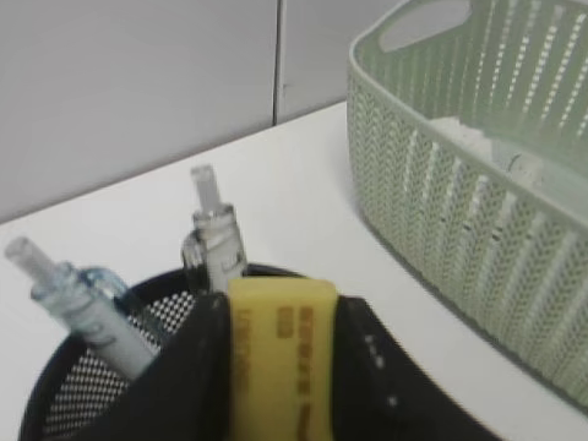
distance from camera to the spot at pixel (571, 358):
0.224 m.
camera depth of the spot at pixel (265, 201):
0.314 m.
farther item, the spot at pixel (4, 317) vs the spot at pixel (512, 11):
The spot at pixel (512, 11).
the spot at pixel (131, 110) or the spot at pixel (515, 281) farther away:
The spot at pixel (131, 110).
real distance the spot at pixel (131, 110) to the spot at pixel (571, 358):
0.222 m.
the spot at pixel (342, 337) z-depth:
0.104 m.
